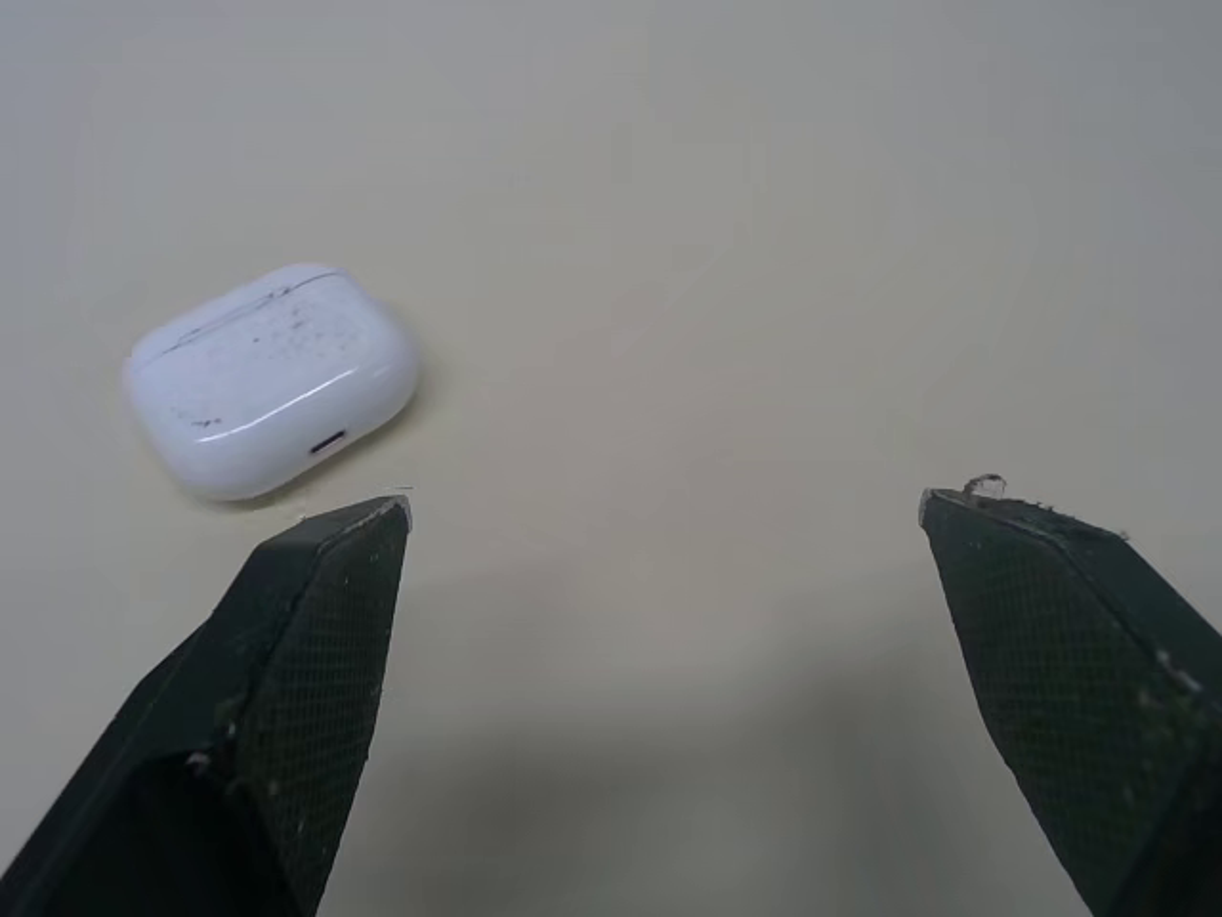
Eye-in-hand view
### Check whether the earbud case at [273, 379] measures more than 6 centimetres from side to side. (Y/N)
N

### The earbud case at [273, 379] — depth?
Close to 5.4 inches.

